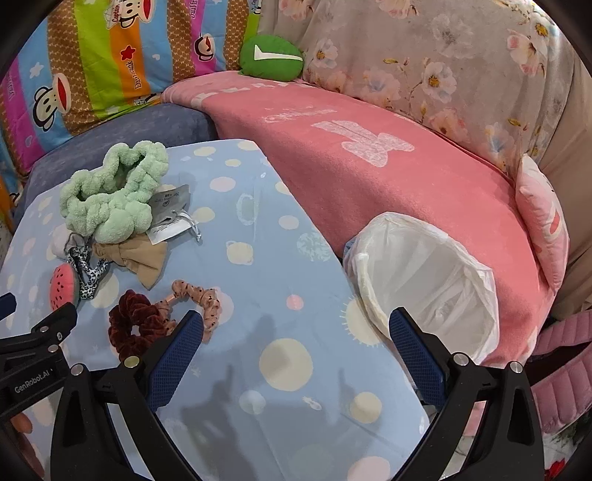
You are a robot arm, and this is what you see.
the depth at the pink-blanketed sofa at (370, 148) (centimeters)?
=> Around 47.9 centimeters.
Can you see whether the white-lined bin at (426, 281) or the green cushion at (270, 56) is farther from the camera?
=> My answer is the green cushion.
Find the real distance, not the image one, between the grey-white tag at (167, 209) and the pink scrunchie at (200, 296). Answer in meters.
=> Somewhere around 0.144 meters.
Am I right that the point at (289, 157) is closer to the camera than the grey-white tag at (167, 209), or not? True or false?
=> false
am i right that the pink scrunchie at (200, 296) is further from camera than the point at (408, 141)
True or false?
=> false
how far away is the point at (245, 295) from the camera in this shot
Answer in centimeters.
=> The point at (245, 295) sits about 24.5 centimeters away.
